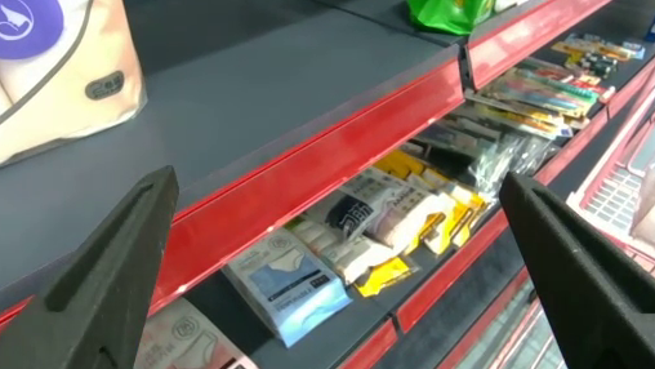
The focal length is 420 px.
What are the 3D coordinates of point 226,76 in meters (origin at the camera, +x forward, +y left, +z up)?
(0.325, 0.078, 0.082)

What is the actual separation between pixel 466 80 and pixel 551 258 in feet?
0.990

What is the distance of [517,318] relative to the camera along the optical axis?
111.8 cm

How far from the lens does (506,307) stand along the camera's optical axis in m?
1.134

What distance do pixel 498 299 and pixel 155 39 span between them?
39.71 inches

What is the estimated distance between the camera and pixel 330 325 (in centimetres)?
61.6

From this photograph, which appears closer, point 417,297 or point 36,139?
point 36,139

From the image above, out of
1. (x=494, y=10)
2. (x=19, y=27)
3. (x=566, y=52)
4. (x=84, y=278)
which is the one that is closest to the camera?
(x=84, y=278)

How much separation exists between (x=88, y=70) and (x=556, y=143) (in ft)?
3.120

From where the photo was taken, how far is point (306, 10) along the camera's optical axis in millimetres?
435

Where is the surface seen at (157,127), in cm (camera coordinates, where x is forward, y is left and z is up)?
(27.3, 11.0, 3.7)

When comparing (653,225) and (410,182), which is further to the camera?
(410,182)

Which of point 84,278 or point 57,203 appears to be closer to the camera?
point 84,278

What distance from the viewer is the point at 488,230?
0.766 metres

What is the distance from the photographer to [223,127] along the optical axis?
272mm

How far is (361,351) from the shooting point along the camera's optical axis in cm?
60.4

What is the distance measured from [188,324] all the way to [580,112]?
966 mm

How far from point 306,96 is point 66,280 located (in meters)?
0.236

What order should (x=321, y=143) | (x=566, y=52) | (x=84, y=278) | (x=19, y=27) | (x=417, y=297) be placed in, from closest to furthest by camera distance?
(x=84, y=278)
(x=19, y=27)
(x=321, y=143)
(x=417, y=297)
(x=566, y=52)

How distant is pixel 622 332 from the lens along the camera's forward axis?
79 millimetres

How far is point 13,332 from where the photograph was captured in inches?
2.75

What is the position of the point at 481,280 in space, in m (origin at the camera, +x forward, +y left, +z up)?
(1.106, -0.401, -0.251)

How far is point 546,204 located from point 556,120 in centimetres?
98.2
